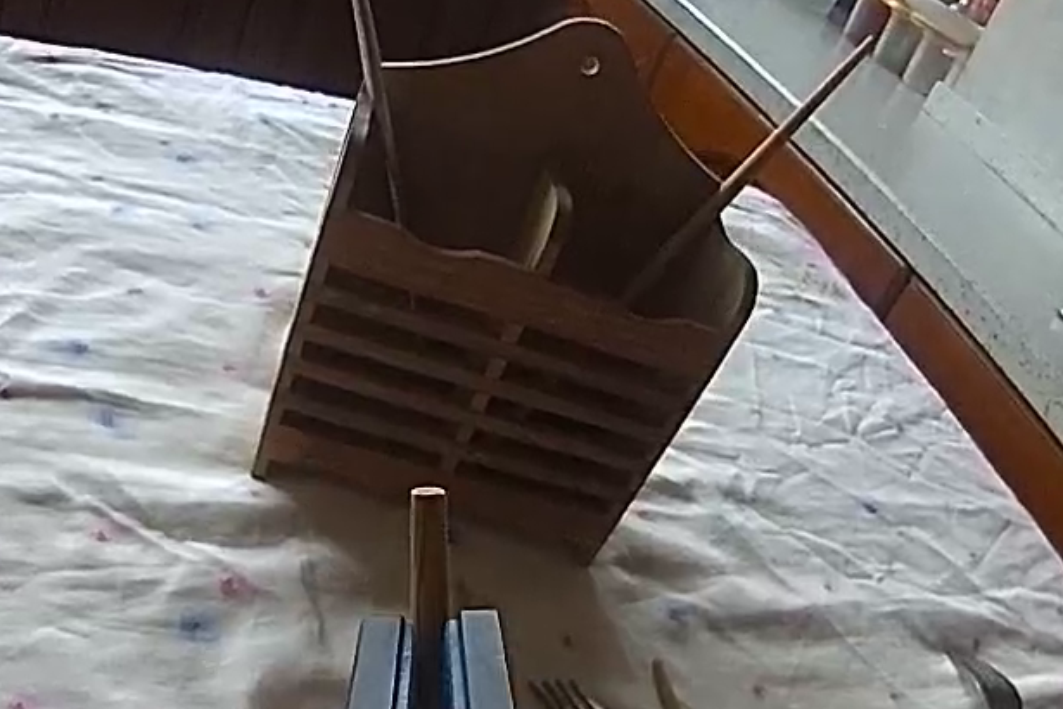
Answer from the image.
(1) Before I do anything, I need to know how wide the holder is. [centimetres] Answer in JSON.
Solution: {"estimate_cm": 14.6}
